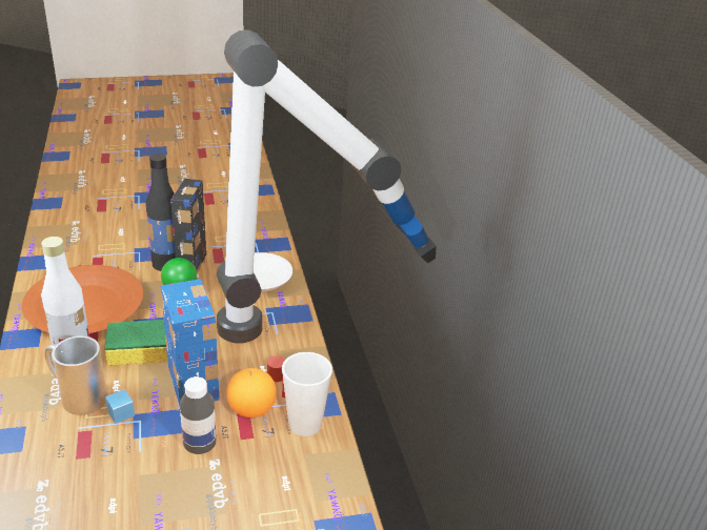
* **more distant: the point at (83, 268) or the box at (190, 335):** The point at (83, 268)
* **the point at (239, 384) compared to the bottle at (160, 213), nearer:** The point at (239, 384)
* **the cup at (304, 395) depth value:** 1.09 m
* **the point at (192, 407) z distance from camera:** 1.06 m
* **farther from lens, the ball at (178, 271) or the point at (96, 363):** The ball at (178, 271)
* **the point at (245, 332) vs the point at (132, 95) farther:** The point at (132, 95)
